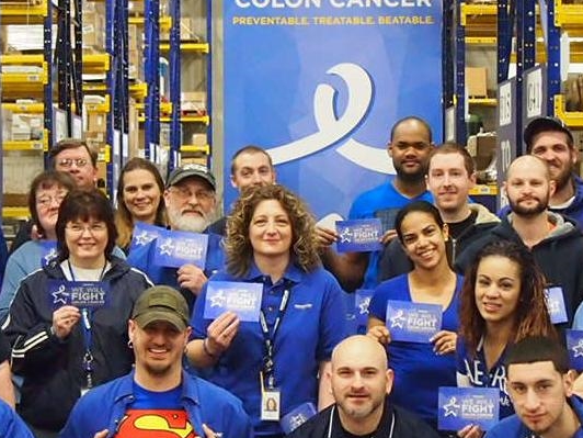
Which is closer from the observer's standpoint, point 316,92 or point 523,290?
point 523,290

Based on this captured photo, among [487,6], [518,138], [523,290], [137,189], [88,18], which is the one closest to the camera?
[523,290]

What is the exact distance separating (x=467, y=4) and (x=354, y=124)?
483 centimetres

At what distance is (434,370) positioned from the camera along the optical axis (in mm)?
4980

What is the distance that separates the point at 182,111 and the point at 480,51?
514 centimetres

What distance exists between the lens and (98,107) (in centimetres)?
1511

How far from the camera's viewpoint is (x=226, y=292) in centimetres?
497

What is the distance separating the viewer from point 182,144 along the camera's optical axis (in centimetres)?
1835

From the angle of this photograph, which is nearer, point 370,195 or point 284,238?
point 284,238

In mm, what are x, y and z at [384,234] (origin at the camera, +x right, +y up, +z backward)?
(383, -63, -5772)

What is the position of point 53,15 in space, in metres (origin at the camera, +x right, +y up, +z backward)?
(-1.81, 1.54, -10.71)

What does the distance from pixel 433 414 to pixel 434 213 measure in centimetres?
72

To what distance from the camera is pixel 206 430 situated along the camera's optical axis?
4632 millimetres

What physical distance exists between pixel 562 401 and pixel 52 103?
689 centimetres

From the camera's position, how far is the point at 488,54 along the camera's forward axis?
14.1 metres

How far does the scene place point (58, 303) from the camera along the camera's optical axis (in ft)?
17.1

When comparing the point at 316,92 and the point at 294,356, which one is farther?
the point at 316,92

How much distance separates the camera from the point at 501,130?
8235 millimetres

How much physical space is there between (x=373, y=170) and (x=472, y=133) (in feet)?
18.6

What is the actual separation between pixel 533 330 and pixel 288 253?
3.35ft

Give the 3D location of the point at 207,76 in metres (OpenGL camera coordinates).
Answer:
(-1.10, 1.87, -18.43)

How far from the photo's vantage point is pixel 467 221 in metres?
5.54

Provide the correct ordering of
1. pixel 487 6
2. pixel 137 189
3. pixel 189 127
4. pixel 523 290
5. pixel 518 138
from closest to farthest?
1. pixel 523 290
2. pixel 137 189
3. pixel 518 138
4. pixel 487 6
5. pixel 189 127
